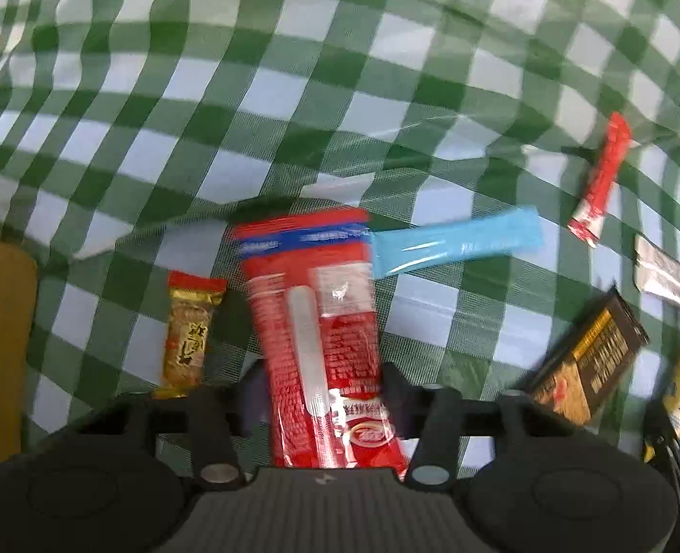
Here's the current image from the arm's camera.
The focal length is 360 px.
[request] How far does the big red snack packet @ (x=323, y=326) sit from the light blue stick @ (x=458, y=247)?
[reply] approx. 0.078 m
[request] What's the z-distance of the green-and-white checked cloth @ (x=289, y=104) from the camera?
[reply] approx. 0.176 m
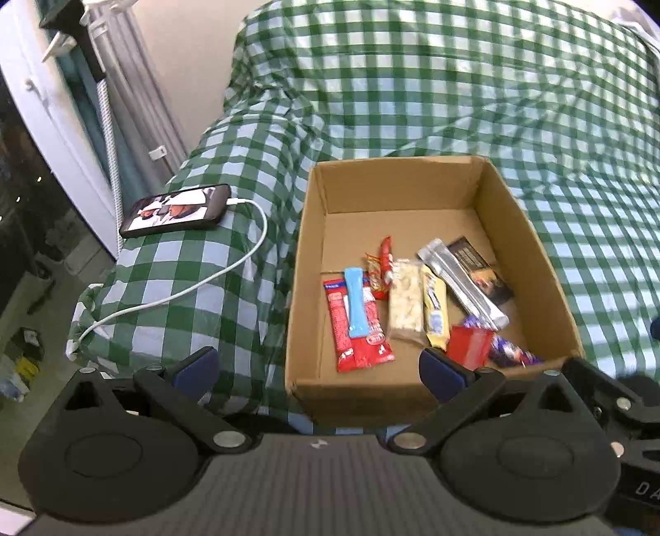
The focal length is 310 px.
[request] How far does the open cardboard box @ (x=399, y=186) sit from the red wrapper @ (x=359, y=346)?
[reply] approx. 0.259 m
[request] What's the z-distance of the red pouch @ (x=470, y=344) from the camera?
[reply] approx. 0.297 m
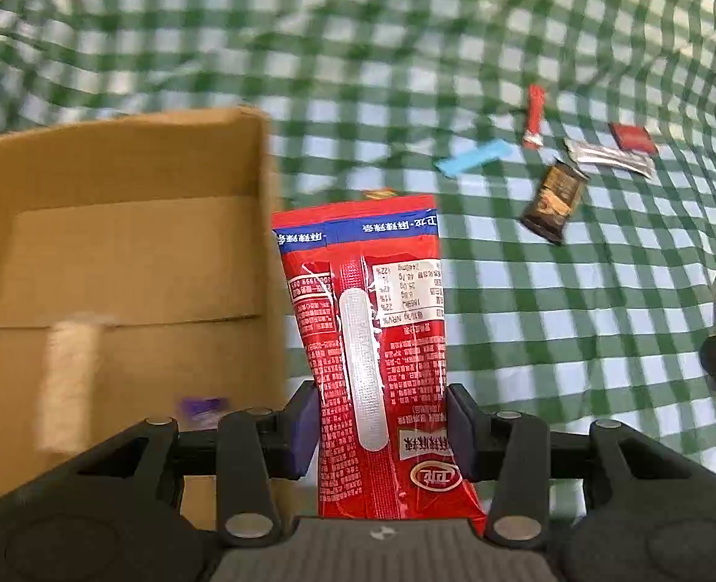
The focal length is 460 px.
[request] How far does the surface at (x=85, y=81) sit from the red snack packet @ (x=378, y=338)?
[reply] approx. 0.563 m
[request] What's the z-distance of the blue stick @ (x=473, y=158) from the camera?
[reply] approx. 0.498 m
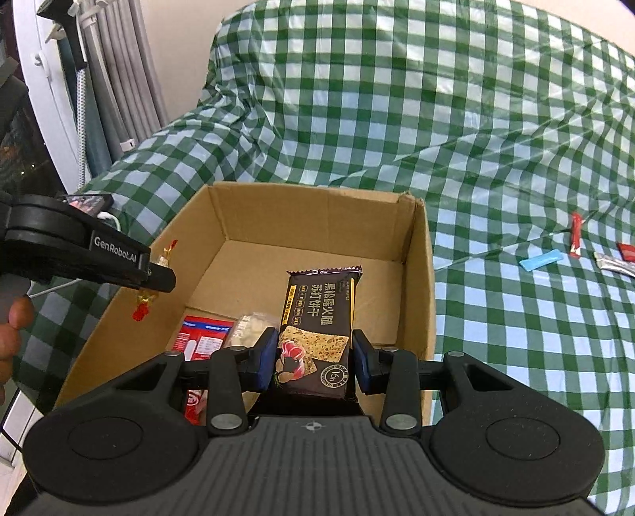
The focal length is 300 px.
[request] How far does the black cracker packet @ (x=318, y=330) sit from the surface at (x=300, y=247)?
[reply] approx. 0.281 m
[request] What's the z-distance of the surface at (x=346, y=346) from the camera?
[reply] approx. 0.120 m
